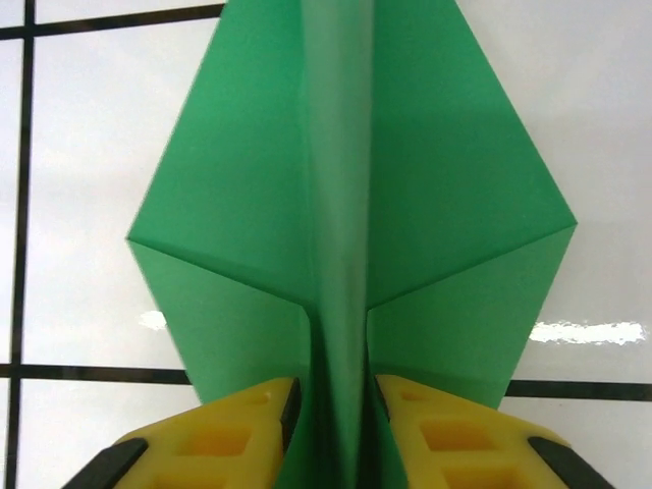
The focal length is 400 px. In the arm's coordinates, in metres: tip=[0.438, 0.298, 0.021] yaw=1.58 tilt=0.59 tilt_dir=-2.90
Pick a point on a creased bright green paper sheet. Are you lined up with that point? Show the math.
Creased bright green paper sheet: pixel (351, 175)
Going straight down, the gripper lands at: (334, 397)
Offset right in the image ≈ 0.005 m
Offset up in the image ≈ 0.052 m
Image right, in the arm's axes = (cos(yaw), sin(yaw)) = (cos(1.58), sin(1.58)) = (-0.009, 1.000)
Image up, in the arm's axes = (-sin(yaw), cos(yaw)) = (-1.000, -0.009)
Move = offset right · image right + offset up · image up = 0.005 · (-0.009, 1.000) + 0.052 · (-1.000, -0.009) = (-0.052, 0.005) m
New position = tip + move = (0.438, 0.298) + (-0.052, 0.005) = (0.386, 0.303) m
Distance to move = √((-0.052)² + 0.005²) = 0.052 m
Lined up (within 0.02 m)? 0.052 ≥ 0.02, so no
